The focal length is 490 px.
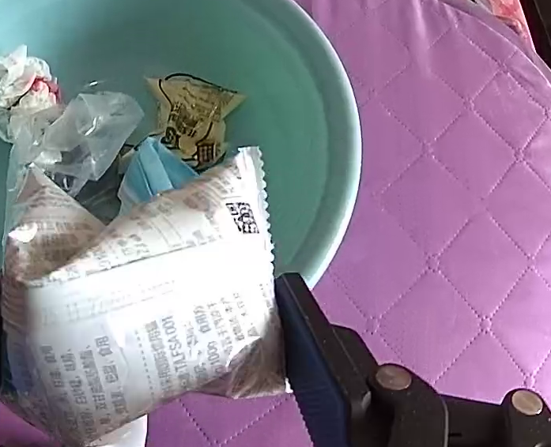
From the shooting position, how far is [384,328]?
30.7 cm

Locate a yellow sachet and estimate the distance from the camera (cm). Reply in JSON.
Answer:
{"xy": [195, 105], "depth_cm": 31.1}

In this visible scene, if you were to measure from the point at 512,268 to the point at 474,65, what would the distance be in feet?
0.568

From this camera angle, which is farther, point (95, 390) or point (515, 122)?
point (515, 122)

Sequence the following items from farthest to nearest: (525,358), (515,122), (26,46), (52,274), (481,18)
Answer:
(481,18) > (515,122) > (525,358) > (26,46) > (52,274)

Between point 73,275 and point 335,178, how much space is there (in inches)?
6.86

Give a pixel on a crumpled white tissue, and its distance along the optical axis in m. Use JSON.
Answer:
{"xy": [17, 85], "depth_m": 0.272}

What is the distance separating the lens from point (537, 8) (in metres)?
0.916

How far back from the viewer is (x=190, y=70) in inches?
12.87

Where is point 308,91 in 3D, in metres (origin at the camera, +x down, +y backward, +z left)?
(-0.074, -0.269, -0.020)

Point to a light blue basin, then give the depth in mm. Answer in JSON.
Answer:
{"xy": [282, 50], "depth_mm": 278}

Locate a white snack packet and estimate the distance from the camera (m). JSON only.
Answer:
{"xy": [148, 302], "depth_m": 0.089}

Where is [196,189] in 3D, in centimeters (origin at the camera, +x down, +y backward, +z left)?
(-0.8, -11.4, 1.9)

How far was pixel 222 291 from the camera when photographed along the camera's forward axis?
0.319 ft

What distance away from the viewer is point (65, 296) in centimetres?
8.2

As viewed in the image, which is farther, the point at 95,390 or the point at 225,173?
the point at 225,173

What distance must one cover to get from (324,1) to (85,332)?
0.379 m

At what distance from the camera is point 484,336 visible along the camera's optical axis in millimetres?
309

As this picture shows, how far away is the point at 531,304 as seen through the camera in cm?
31.9

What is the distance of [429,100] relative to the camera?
366mm

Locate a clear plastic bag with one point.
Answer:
(88,125)

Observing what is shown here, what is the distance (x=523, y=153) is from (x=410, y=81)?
0.112 m
